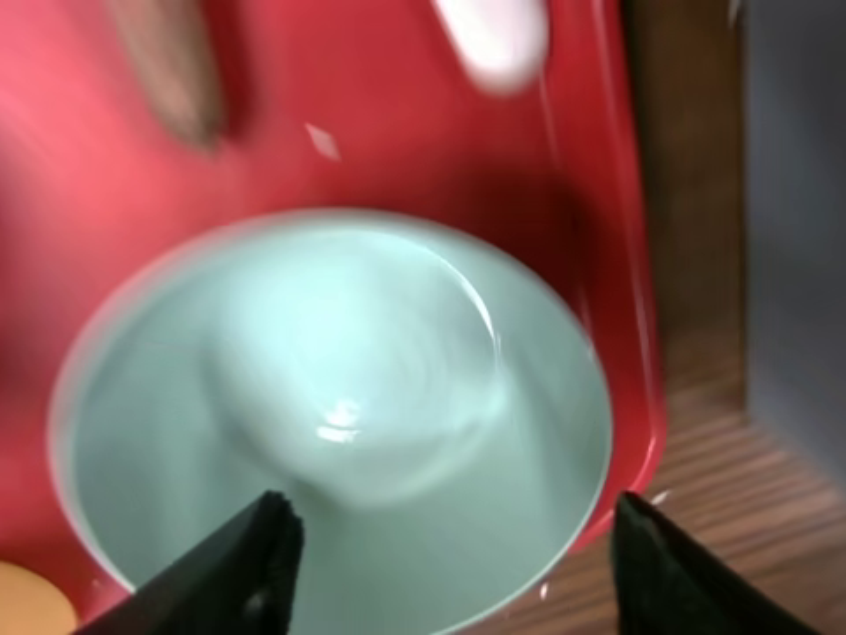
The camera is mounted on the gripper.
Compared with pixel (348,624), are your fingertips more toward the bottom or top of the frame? top
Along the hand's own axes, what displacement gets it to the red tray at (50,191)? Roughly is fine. left by 97 mm, up by 40 mm, forward by 65 mm
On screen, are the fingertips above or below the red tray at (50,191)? below
